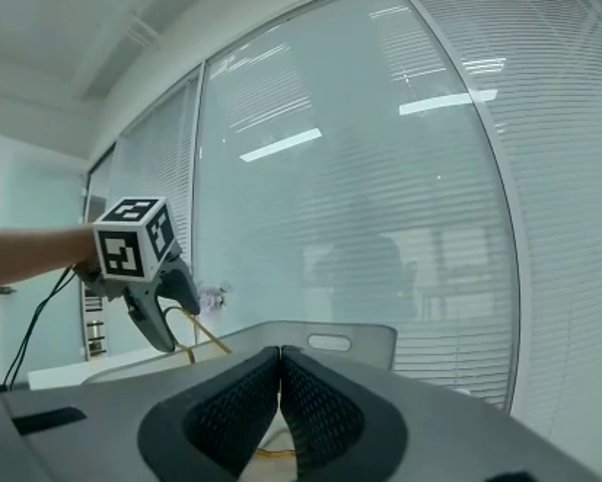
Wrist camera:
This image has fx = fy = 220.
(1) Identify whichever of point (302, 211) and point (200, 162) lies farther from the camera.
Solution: Point (200, 162), by depth.
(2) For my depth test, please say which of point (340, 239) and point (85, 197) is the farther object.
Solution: I think point (85, 197).
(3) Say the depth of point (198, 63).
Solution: 1030 mm from the camera.
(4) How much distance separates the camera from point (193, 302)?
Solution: The camera is 323 mm from point (193, 302).
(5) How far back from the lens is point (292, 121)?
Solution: Looks like 727 mm.
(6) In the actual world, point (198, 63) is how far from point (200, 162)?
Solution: The distance is about 754 mm.
